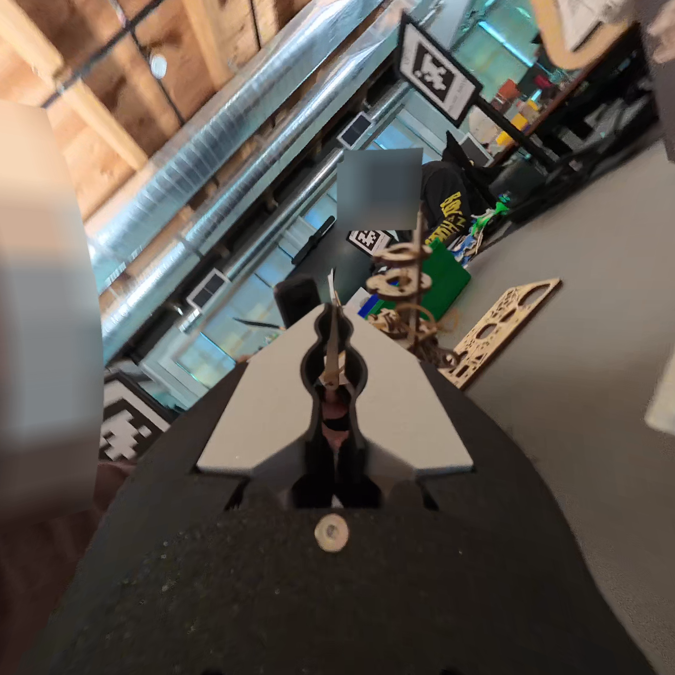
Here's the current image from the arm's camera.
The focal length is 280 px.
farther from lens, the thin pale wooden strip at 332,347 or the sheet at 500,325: The sheet.
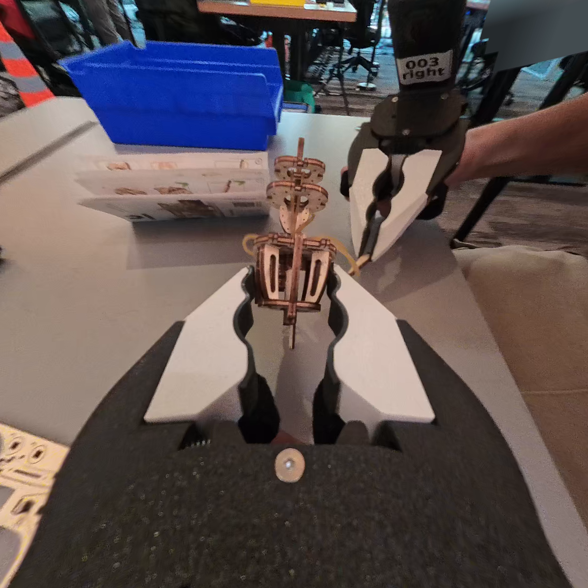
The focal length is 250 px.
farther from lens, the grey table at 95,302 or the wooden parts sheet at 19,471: The grey table.
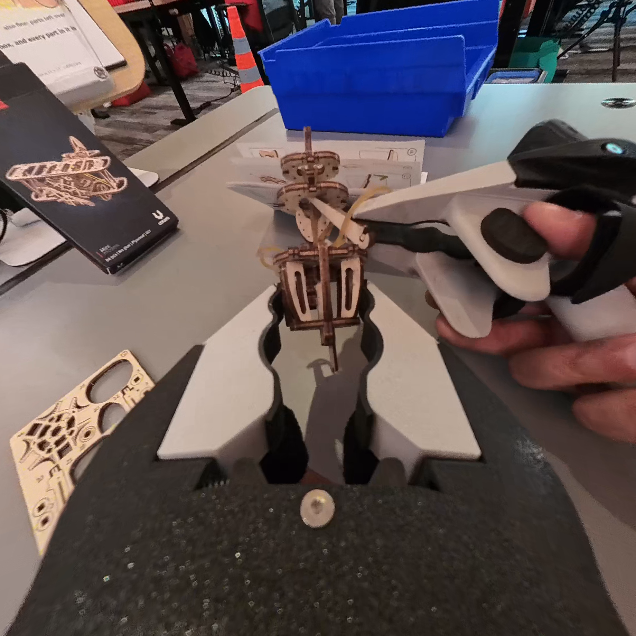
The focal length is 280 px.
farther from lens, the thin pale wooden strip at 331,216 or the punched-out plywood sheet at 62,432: The punched-out plywood sheet.
